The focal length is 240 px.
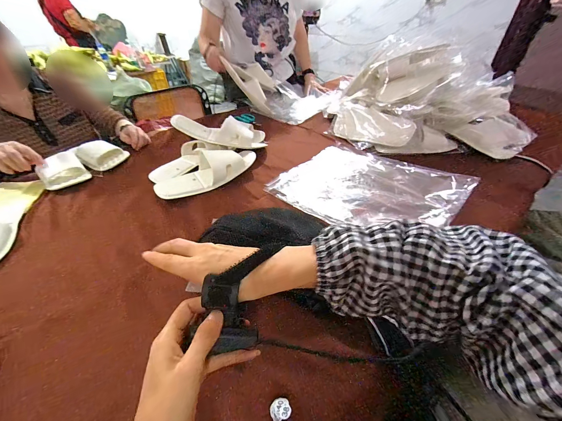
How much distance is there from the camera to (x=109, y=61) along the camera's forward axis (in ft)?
7.071

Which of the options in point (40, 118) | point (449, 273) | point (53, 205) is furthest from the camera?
point (40, 118)

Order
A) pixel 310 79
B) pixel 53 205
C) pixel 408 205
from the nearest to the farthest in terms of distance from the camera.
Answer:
1. pixel 408 205
2. pixel 53 205
3. pixel 310 79

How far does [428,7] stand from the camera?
1970 millimetres

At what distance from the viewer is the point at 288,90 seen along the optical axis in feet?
3.156

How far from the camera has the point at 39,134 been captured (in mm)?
873

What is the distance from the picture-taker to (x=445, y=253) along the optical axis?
0.230m

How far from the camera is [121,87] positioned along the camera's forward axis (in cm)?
197.5

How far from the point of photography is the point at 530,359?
0.173 metres

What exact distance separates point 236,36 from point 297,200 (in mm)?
857

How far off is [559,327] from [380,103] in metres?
0.711

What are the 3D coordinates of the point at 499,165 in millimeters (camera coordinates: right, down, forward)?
(594, -122, 657)

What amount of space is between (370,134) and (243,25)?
0.700 metres

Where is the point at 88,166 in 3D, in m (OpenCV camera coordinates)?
(-0.557, -0.128, 0.698)

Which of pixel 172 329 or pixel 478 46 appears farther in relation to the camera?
pixel 478 46

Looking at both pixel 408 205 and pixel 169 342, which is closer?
pixel 169 342

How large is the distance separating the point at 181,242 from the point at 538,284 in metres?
0.321

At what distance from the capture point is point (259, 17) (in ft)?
3.180

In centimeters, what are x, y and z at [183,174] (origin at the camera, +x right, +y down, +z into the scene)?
(-26.6, -9.9, 65.9)

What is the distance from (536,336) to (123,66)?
2.903m

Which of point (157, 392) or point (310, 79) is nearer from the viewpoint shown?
point (157, 392)

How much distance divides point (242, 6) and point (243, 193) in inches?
32.46

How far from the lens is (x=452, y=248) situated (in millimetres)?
236
